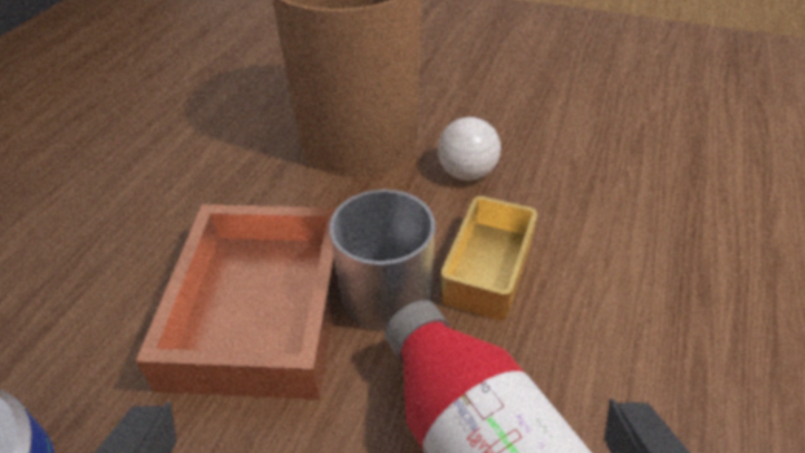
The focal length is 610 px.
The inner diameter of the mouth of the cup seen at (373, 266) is 51 millimetres.
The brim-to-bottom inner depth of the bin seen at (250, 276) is 22 millimetres.
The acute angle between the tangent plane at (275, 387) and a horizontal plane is 90°.
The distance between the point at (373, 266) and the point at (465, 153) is 133 millimetres.
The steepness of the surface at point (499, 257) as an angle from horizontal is 0°.
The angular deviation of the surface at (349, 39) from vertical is 1°.
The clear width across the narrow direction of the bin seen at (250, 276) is 72 millimetres.
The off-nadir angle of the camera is 45°.
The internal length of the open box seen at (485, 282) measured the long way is 66 millimetres.
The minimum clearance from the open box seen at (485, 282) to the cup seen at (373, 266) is 5 millimetres.
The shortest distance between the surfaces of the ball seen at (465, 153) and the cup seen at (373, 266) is 75 millimetres.
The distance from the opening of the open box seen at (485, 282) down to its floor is 21 millimetres.
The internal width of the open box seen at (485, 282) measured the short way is 34 millimetres.
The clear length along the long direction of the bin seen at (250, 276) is 97 millimetres.
